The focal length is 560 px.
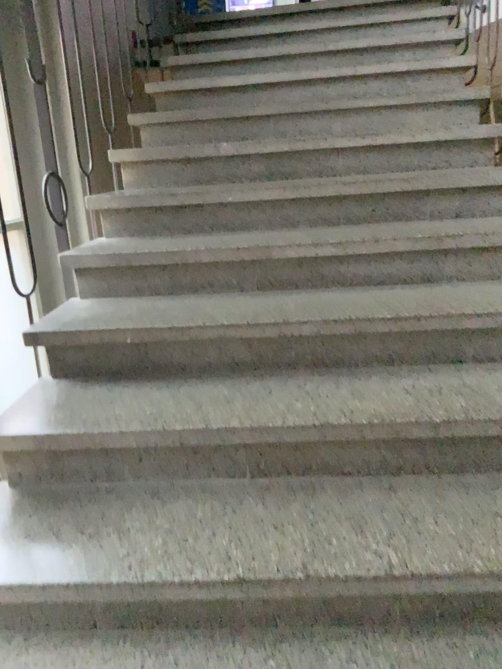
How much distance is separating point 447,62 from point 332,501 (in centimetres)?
223

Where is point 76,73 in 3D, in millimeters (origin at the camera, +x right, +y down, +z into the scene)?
(-897, -1310, 2879)

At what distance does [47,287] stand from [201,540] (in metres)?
1.48

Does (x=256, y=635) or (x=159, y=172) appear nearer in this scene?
(x=256, y=635)

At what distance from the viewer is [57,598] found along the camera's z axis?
3.57 feet

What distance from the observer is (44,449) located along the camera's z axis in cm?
140

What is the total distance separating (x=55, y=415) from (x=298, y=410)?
63 centimetres

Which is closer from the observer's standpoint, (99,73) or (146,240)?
(146,240)

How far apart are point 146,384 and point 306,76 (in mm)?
1897

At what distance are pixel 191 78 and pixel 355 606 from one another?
110 inches

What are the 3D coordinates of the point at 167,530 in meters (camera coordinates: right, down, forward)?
(-0.18, 0.44, 1.21)

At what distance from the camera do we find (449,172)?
1.99m

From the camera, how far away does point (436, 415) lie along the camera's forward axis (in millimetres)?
1312

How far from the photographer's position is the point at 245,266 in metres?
1.84

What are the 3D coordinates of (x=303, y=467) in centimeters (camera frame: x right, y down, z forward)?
(13, 34, 136)

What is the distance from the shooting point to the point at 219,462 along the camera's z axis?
4.48 feet

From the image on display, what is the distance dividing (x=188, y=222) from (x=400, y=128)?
1.00 m

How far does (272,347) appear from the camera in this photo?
158 centimetres

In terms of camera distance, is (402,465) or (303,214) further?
(303,214)

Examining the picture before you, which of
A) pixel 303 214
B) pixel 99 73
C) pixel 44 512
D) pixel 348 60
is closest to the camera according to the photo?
pixel 44 512

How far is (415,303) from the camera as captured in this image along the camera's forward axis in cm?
162

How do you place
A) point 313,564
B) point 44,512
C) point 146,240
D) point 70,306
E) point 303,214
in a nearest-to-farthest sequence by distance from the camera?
point 313,564, point 44,512, point 70,306, point 146,240, point 303,214

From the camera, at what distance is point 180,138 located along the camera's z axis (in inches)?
99.9
